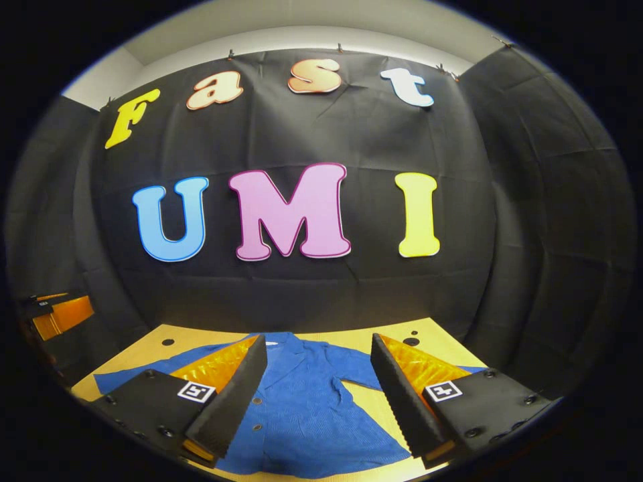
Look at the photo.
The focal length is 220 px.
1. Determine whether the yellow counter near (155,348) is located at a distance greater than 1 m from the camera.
no
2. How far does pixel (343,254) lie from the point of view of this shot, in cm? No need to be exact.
Approximately 66 cm.
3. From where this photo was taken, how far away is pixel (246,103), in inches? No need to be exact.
Estimated at 23 in.
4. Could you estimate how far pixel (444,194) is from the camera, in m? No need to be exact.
0.65 m from the camera.
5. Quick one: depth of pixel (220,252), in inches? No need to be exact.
Pixel (220,252) sits about 25 in away.
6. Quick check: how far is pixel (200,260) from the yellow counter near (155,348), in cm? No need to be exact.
About 43 cm, straight-line.
